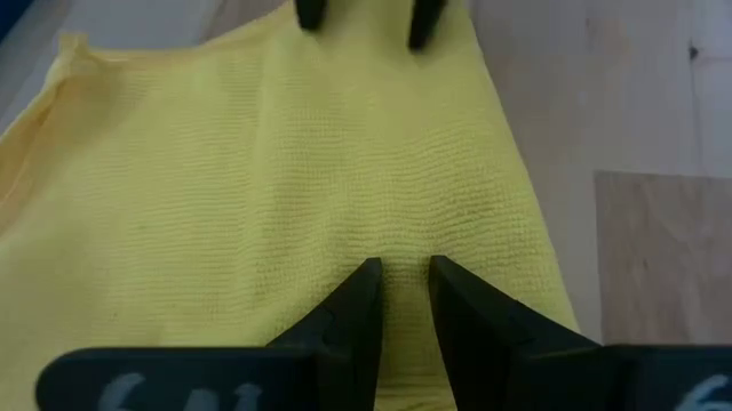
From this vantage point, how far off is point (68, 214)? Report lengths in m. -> Its depth is about 0.140 m.
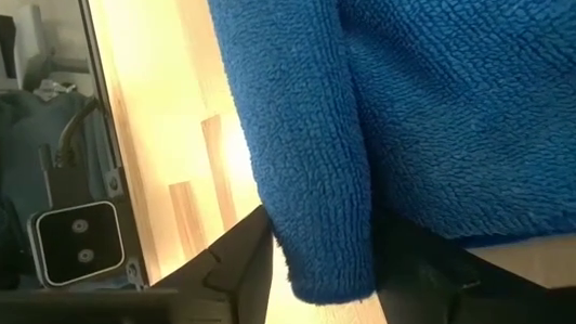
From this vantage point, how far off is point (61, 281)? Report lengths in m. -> Its depth is about 0.201 m.
